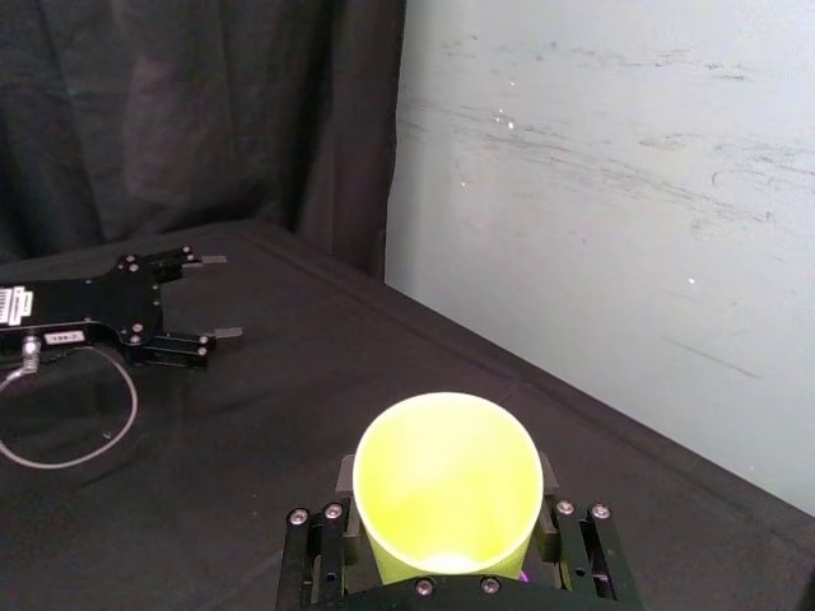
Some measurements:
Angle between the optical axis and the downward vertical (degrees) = 61
